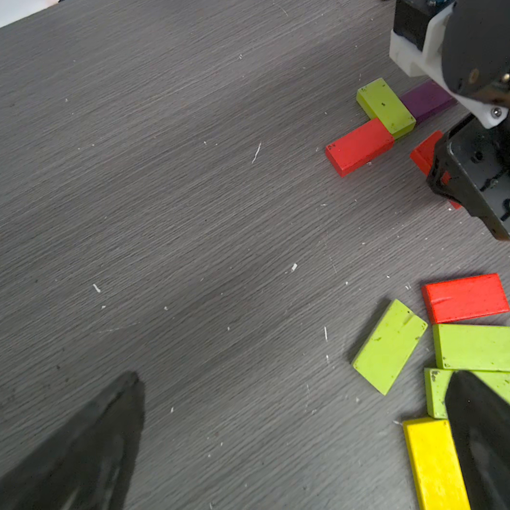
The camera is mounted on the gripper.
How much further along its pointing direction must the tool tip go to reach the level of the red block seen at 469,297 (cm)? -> 13.3
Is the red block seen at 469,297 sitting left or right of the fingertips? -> right
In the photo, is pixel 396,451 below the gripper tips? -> yes
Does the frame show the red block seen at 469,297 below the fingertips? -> no
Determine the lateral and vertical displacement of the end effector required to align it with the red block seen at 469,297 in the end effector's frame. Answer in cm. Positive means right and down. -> (13.9, 8.3)
